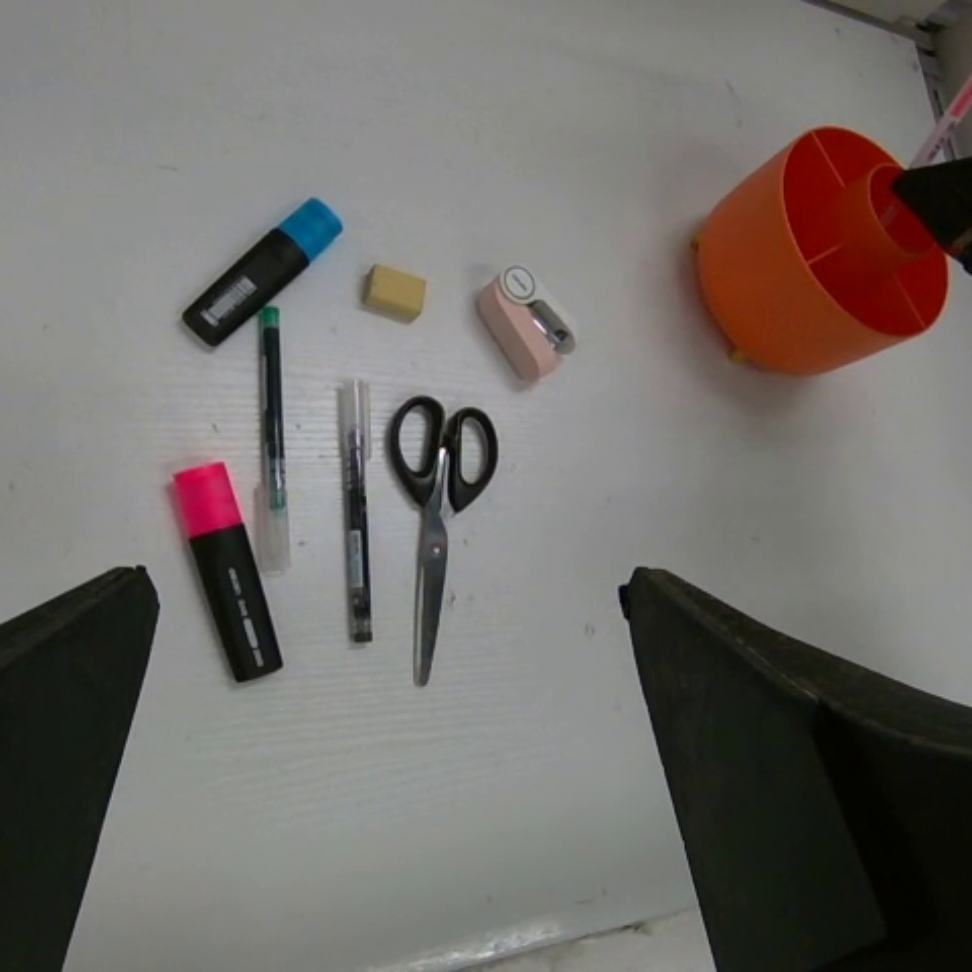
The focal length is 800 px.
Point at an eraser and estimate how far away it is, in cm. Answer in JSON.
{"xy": [391, 294], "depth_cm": 44.8}
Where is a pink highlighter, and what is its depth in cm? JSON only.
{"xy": [227, 574], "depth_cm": 37.4}
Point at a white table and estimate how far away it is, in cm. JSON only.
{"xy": [13, 165], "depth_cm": 39.3}
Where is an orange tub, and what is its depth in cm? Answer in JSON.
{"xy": [790, 266], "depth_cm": 47.4}
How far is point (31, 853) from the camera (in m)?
0.103
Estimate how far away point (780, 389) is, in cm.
57.2
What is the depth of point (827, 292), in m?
0.468
